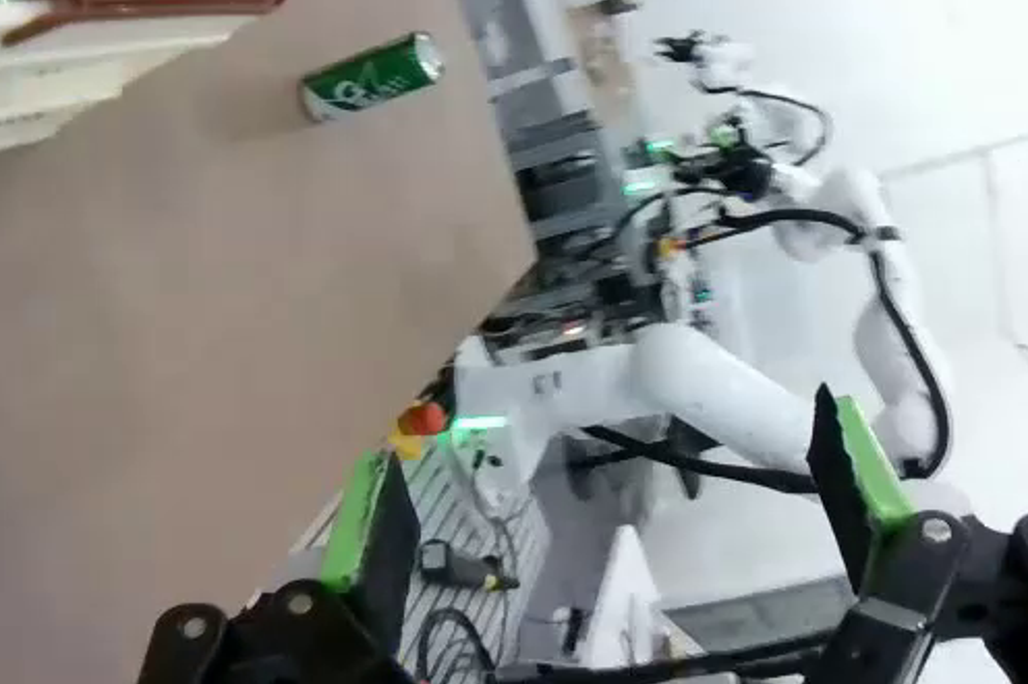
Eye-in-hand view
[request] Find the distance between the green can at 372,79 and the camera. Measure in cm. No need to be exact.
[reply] The camera is separated from the green can at 372,79 by 65 cm.
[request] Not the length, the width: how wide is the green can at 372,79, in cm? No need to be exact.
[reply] Measured across, the green can at 372,79 comes to 5 cm.
